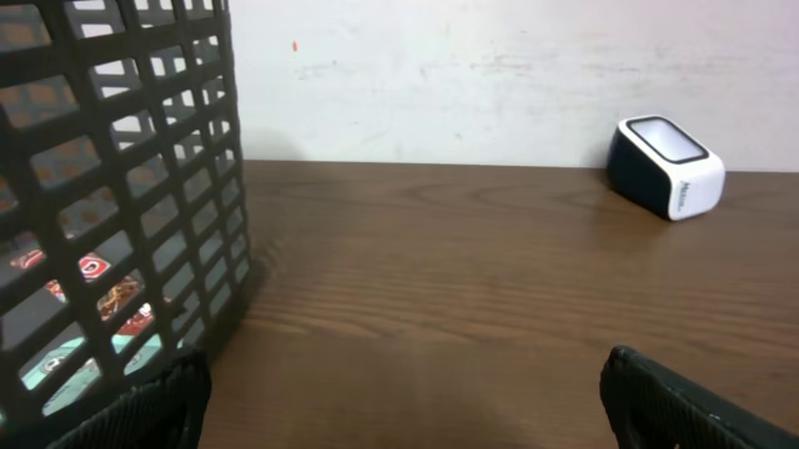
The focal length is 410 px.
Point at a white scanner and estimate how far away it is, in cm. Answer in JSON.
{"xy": [667, 167], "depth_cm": 44.6}
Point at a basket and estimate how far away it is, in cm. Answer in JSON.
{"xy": [124, 198], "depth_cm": 18.6}
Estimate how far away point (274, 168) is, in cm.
60.2
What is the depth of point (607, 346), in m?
0.31
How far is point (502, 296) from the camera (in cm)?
36.0
